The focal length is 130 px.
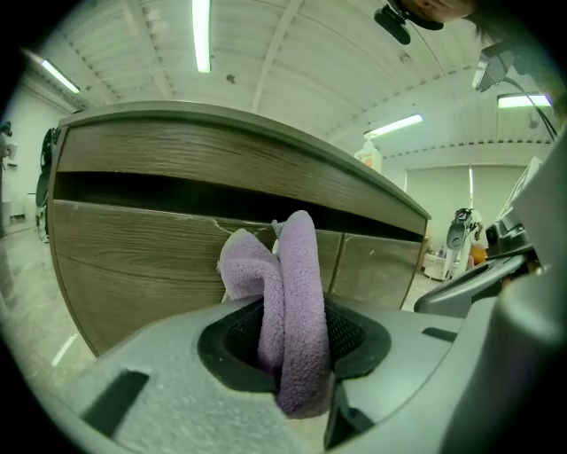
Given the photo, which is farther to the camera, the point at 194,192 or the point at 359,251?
the point at 359,251

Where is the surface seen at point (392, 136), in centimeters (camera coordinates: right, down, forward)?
(243.5, -214.1, 232.3)

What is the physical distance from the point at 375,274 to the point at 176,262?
29.8 cm

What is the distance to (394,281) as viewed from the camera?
271mm

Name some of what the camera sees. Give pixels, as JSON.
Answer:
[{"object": "sink cabinet", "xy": [151, 257]}]

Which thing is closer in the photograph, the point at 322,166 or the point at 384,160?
the point at 322,166

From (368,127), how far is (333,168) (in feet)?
11.362

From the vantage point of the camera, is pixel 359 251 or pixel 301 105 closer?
pixel 359 251

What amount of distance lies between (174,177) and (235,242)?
0.076m

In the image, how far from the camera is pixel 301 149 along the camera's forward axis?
126 mm

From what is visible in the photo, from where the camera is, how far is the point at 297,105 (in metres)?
2.204

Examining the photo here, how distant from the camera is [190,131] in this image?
85mm

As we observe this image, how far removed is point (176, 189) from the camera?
3.63 inches

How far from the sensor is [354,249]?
0.185 m

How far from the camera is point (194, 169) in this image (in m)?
0.093

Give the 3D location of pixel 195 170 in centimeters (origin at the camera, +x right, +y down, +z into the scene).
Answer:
(-7.7, -4.7, 9.3)

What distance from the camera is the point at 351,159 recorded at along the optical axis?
14.4 centimetres

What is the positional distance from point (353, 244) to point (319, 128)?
373.3 cm
